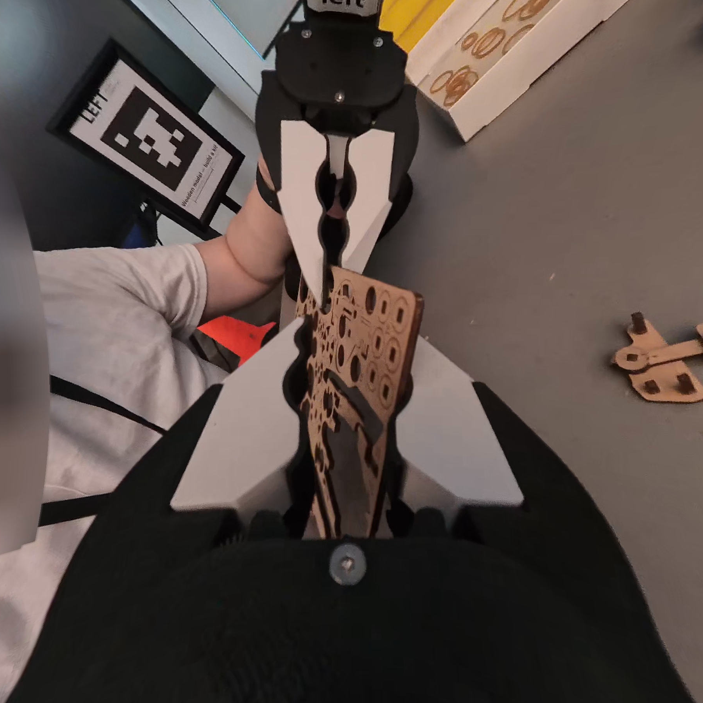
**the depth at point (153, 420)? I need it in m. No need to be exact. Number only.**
0.31

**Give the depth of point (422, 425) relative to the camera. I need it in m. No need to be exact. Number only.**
0.08

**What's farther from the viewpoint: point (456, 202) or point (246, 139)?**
point (246, 139)

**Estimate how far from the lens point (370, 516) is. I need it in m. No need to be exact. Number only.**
0.11

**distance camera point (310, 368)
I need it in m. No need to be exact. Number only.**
0.18

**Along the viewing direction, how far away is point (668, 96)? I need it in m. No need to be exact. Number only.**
0.17

